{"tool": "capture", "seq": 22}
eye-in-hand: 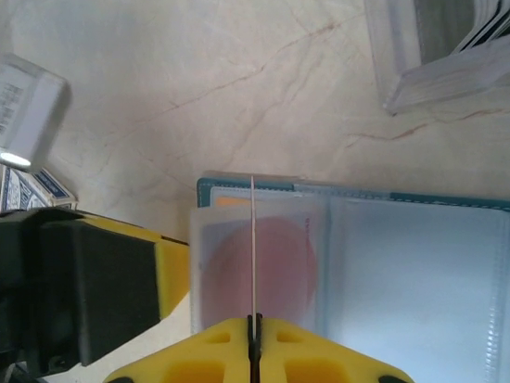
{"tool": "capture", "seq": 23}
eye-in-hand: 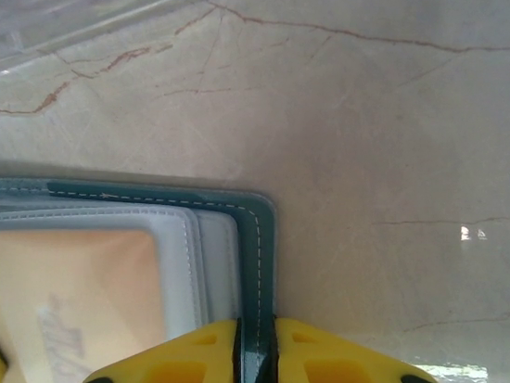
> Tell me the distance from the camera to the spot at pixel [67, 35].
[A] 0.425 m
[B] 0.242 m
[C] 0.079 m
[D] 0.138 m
C
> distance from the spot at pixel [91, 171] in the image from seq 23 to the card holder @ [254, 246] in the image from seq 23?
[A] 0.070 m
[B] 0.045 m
B
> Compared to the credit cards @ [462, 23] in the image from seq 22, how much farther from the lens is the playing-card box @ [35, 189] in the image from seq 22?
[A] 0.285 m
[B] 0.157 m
B
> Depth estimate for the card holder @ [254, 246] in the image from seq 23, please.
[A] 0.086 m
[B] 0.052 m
A
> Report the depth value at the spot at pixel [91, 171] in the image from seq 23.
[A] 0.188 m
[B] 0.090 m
B
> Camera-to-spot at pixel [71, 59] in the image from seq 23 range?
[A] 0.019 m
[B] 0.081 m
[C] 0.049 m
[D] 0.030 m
B
